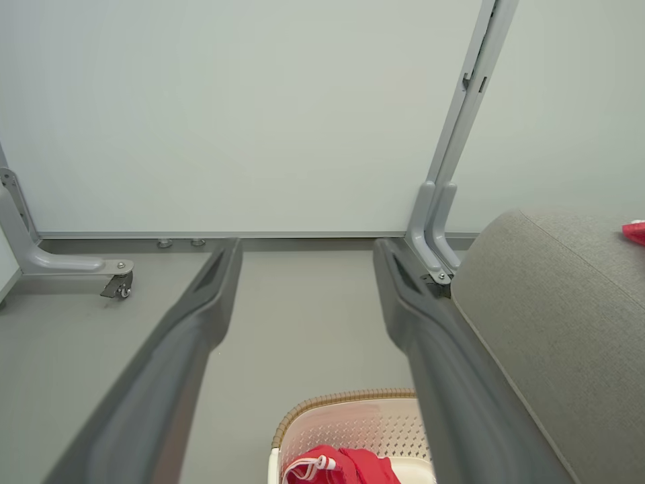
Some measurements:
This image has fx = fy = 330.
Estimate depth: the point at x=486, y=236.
62.0 centimeters
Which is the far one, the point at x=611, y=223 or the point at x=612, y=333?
the point at x=611, y=223
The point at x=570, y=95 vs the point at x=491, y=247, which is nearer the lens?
the point at x=491, y=247
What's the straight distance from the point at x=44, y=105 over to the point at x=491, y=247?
86.5 centimeters
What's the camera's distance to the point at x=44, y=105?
56.1 centimeters
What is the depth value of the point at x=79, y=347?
58.5 centimeters
